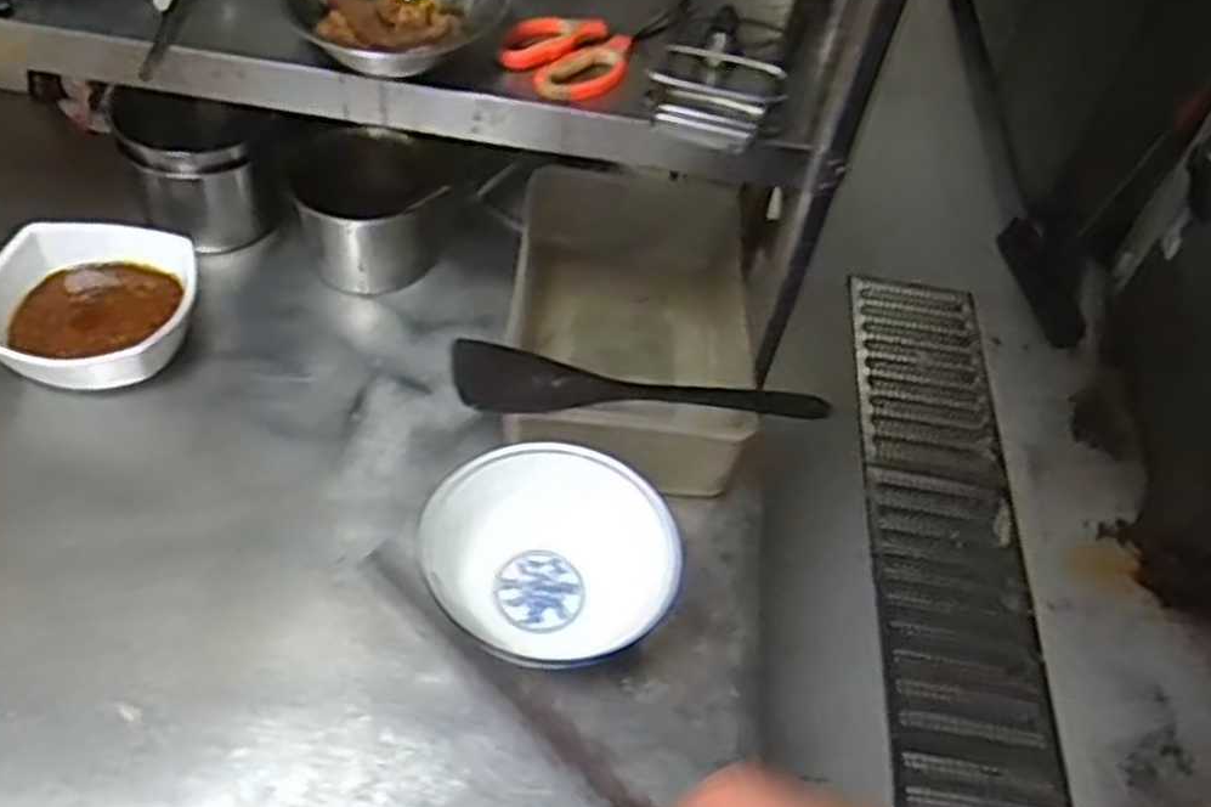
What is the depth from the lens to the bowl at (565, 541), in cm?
75.5
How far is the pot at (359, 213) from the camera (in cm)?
100.2
